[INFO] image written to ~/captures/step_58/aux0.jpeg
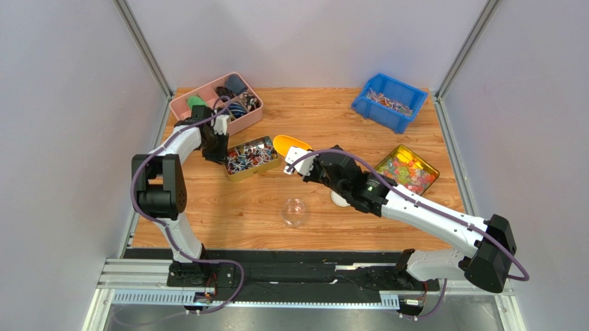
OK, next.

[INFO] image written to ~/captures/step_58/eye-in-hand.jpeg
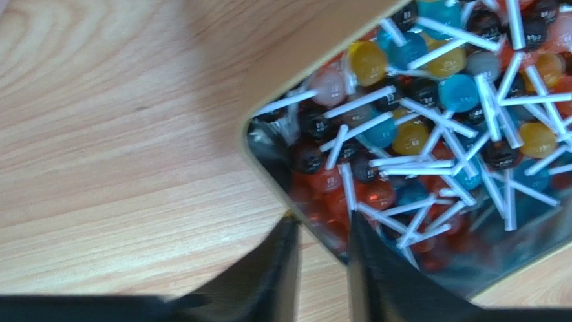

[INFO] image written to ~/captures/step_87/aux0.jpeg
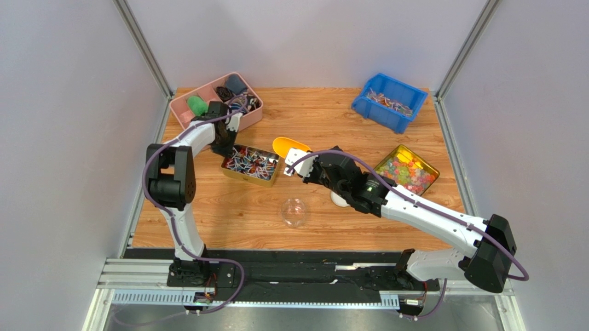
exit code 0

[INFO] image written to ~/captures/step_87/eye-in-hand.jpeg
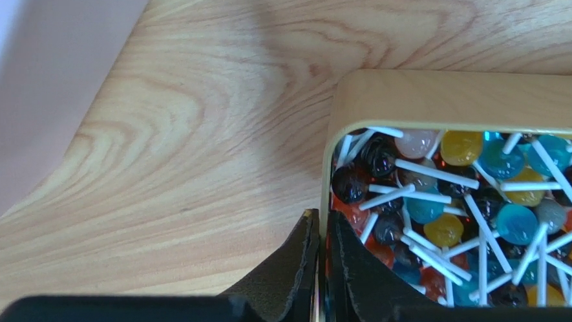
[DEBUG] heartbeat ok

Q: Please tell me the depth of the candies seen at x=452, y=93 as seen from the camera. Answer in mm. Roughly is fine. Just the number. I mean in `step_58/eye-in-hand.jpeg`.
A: 147
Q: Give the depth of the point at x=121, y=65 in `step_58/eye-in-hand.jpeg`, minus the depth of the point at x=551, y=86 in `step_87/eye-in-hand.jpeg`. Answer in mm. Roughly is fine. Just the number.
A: 34
